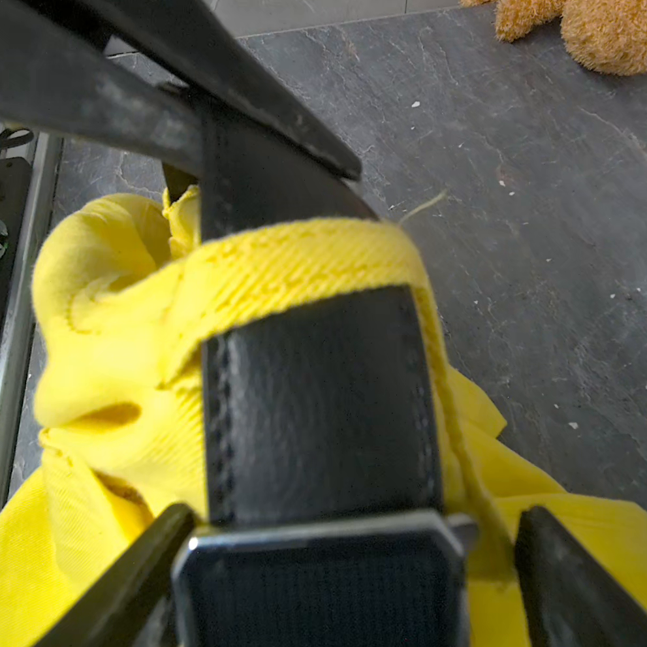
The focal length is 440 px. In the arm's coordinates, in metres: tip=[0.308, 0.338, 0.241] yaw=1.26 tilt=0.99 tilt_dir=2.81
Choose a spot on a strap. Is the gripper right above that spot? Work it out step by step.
Strap: at (335, 422)
Going straight down, the gripper lands at: (365, 524)
Gap right in the image ≈ -0.007 m
Gap up in the image ≈ 0.011 m
Image right, in the arm's axes = (cos(yaw), sin(yaw)) = (cos(1.26), sin(1.26)) = (0.306, 0.952)
Image up, in the arm's axes = (-sin(yaw), cos(yaw)) = (-0.952, 0.306)
Move = gap right * image right + gap up * image up = -0.007 * (0.306, 0.952) + 0.011 * (-0.952, 0.306) = (-0.013, -0.003) m
Goal = tip + move = (0.308, 0.338) + (-0.013, -0.003) = (0.295, 0.335) m
Length of the move = sqrt((-0.013)^2 + (-0.003)^2) = 0.013 m
Lined up (within 0.02 m)? 0.013 < 0.02, so yes
